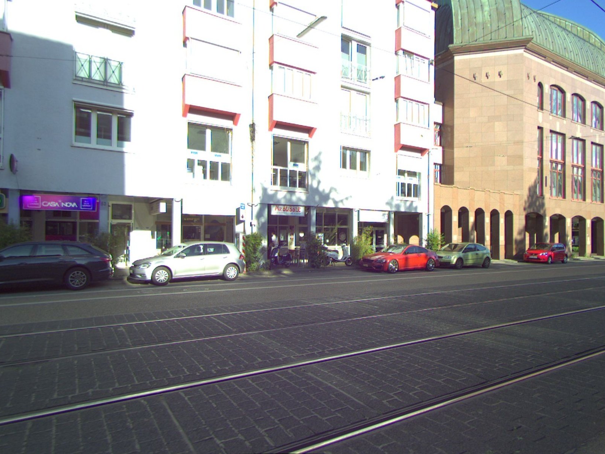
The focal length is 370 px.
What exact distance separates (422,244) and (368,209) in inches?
168

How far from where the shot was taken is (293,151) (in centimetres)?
2167

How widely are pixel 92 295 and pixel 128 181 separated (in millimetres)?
5732

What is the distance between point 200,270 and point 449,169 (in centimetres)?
2428

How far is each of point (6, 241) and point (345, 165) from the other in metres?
15.5

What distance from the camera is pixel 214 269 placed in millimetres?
13763

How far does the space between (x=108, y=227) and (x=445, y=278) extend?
14759mm

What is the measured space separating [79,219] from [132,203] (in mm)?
2312

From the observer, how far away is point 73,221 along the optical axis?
15.9m

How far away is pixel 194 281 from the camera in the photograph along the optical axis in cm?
1352

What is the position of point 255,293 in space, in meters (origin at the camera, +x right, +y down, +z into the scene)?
(-1.34, 1.79, 10.45)

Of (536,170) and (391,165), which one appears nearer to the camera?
(391,165)

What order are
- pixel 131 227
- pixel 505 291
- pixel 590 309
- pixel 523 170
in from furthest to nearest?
pixel 523 170 → pixel 131 227 → pixel 505 291 → pixel 590 309

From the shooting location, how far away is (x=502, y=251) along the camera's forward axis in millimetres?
29668

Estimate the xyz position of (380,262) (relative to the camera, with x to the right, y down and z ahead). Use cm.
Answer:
(379, 165, 1828)

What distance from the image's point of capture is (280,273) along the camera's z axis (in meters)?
16.9

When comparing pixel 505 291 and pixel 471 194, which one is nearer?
pixel 505 291

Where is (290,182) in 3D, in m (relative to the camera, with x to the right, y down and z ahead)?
(-0.70, -2.46, 21.19)

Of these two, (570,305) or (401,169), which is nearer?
(570,305)

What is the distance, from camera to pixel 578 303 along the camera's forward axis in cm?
885

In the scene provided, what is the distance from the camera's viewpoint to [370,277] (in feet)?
51.4

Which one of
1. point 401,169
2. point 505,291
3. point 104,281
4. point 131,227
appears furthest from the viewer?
point 401,169

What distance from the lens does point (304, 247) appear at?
19.0m
